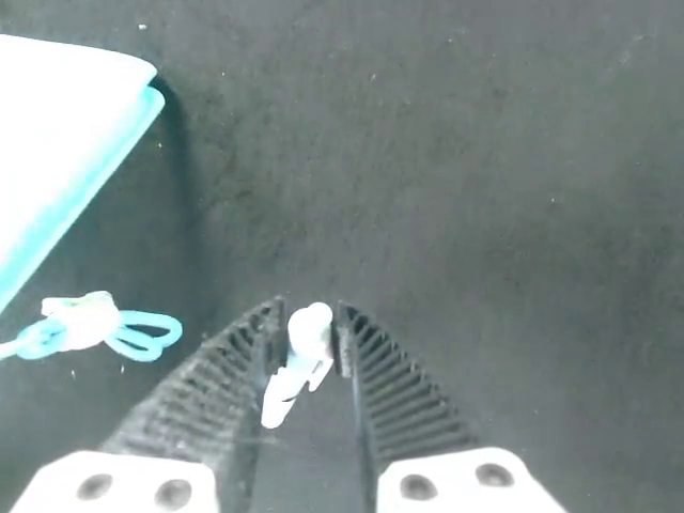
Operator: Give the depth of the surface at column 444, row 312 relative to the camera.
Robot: Looks like 275 millimetres.
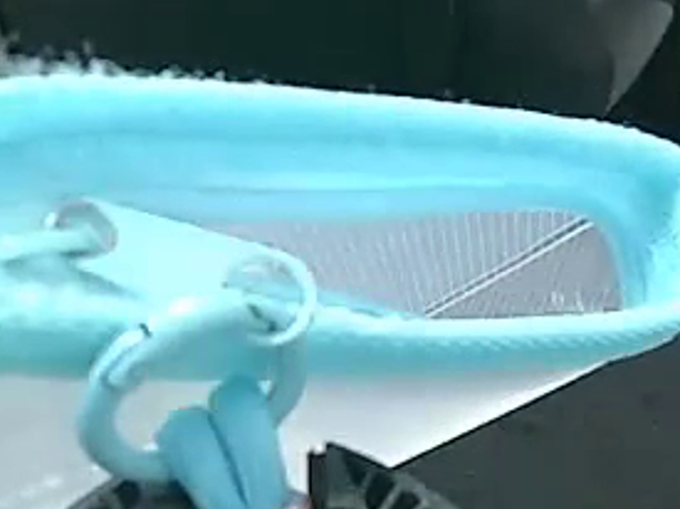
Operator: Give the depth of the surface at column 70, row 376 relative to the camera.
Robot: Looks like 118 millimetres.
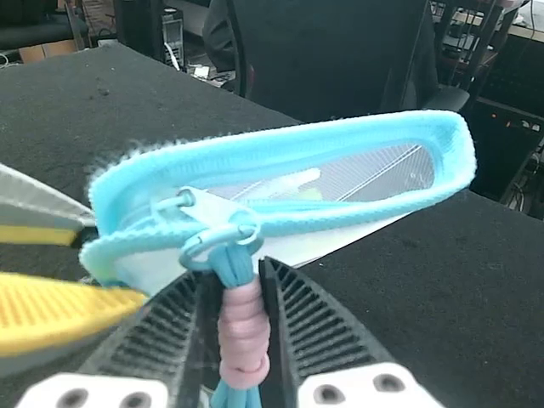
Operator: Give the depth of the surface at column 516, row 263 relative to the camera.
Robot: Looks like 333 millimetres.
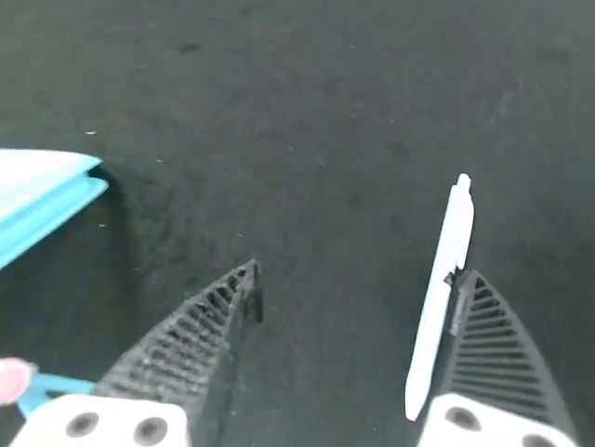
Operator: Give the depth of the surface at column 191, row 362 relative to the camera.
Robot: Looks like 93 millimetres.
